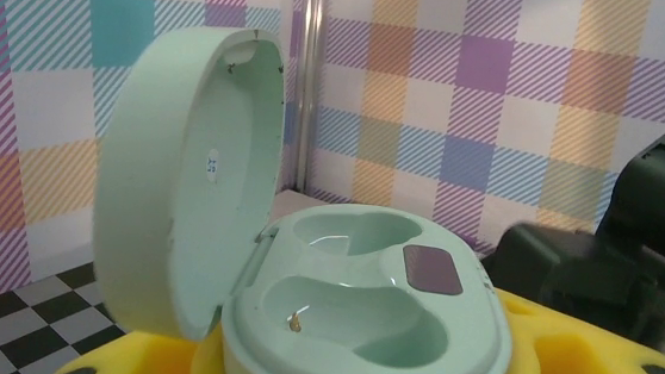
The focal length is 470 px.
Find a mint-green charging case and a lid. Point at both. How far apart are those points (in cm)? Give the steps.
Mint-green charging case: at (360, 315), depth ≈ 6.8 cm
Lid: at (169, 204), depth ≈ 4.8 cm
Offset across the image ≈ 2.7 cm
Depth offset = 6.8 - 4.8 = 2.0 cm
Straight-line distance = √(offset across the image² + depth offset²) = √(2.7² + 2.0²) = 3.4 cm
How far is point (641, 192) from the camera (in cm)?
24.0
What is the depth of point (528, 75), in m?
0.757
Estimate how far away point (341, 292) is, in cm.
6.9
